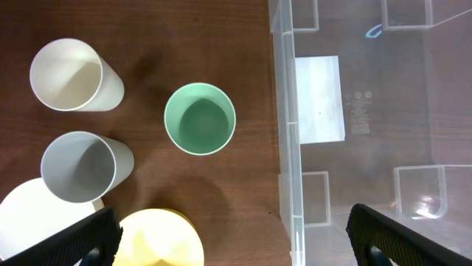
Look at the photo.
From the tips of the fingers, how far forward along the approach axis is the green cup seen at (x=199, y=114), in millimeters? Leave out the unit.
241
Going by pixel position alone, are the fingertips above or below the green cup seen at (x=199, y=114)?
below
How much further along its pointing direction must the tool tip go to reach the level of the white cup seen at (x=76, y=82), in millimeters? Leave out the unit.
237
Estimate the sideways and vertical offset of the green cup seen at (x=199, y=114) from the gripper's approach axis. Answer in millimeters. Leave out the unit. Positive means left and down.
(52, 51)
